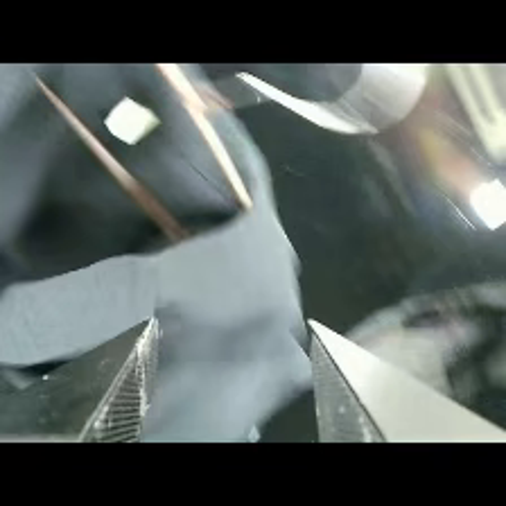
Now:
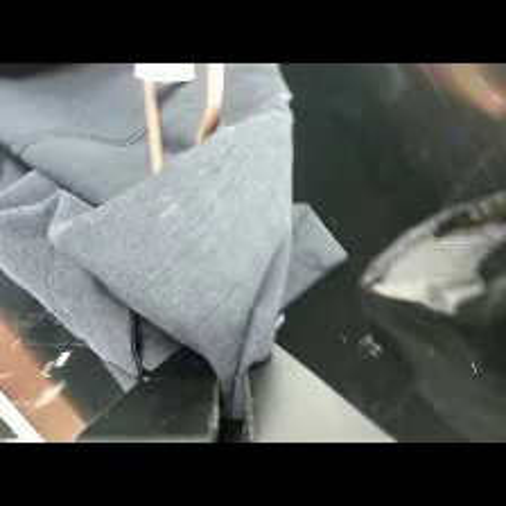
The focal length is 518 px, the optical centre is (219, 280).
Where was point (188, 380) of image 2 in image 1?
on the gripper
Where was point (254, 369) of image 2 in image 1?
on the gripper
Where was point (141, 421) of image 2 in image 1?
on the gripper
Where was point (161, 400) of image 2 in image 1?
on the gripper
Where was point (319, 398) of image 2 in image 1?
on the gripper
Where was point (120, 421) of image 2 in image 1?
on the gripper
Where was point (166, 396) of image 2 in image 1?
on the gripper
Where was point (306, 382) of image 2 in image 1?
on the gripper
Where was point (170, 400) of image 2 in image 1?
on the gripper
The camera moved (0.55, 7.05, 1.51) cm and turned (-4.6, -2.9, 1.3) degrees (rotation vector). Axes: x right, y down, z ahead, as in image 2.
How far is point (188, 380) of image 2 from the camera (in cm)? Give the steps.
Match in image 1: it moves with the camera, so can't triangulate
Depth ~ 11.7 cm
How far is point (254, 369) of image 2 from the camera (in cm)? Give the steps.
Match in image 1: it moves with the camera, so can't triangulate
Depth ~ 12.9 cm
